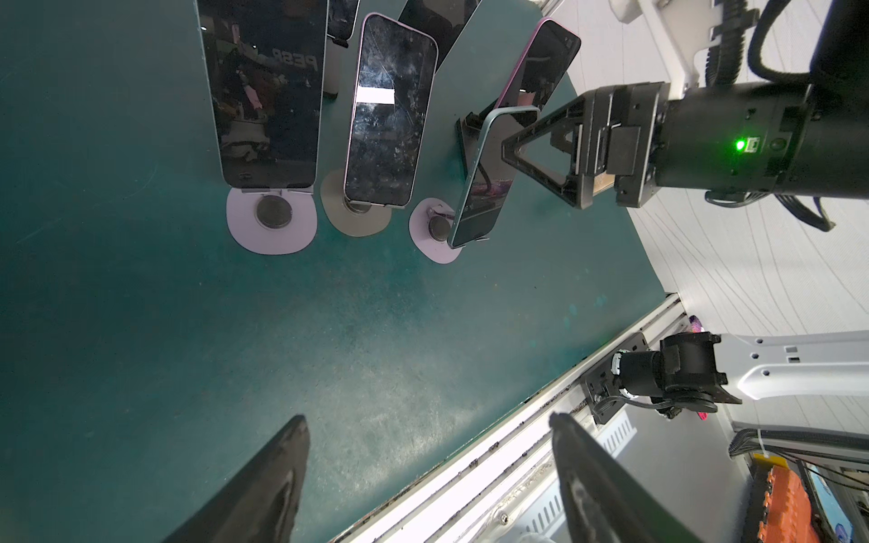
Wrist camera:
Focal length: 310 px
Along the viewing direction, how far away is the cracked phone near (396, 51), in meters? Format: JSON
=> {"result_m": 0.263}
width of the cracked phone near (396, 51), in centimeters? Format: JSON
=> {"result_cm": 6.9}
